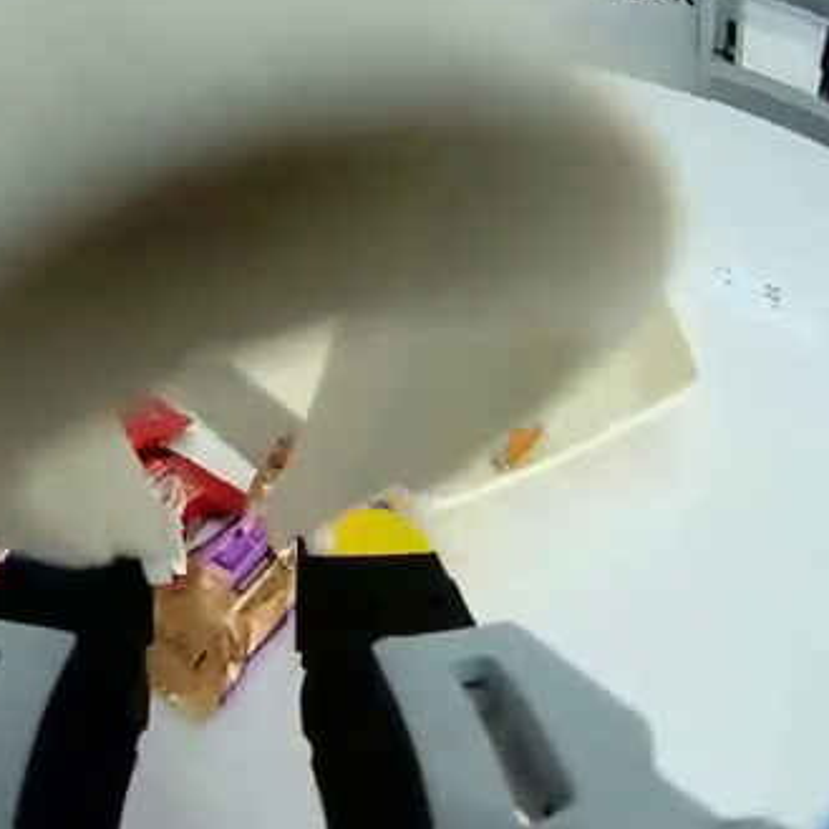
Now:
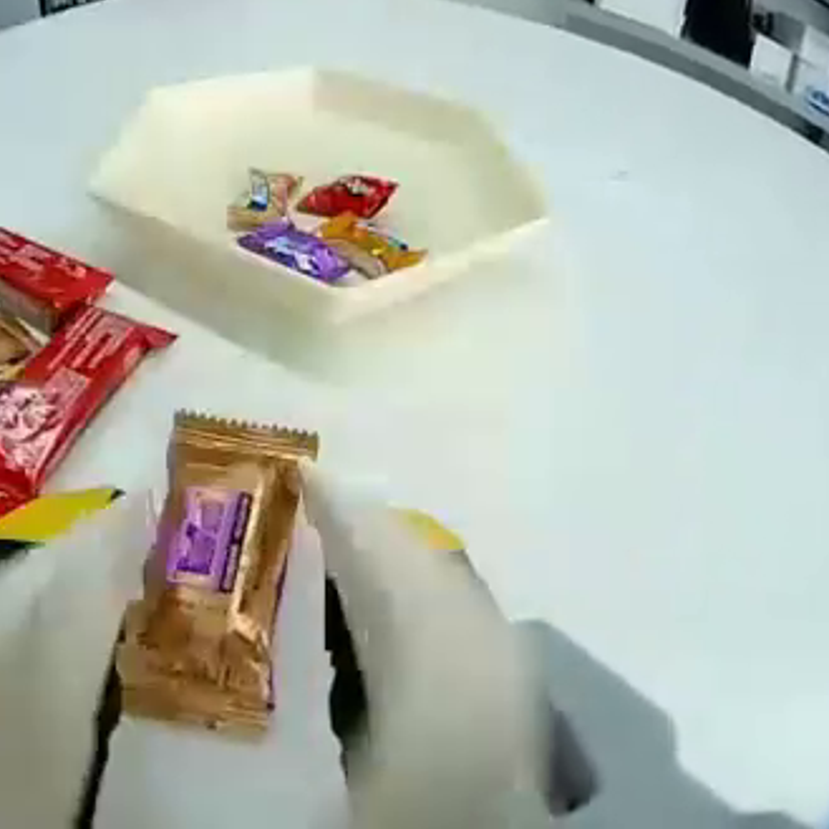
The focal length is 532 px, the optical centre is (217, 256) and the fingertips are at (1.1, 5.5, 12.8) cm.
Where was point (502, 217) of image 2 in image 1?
[655, 383]
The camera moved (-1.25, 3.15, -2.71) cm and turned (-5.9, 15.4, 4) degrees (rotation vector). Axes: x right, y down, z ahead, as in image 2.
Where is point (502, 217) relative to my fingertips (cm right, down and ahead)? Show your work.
In image 1: (655, 383)
Lens distortion: too large to triangulate
Depth by eye ~ 22.1 cm
Right of the camera ~ 13.2 cm
Down from the camera ~ -1.8 cm
Offset = (right, down, depth) - fingertips = (13.2, -1.8, 22.1) - (1.1, 5.5, 12.8) = (12.1, -7.3, 9.3) cm
Between the fingers? no
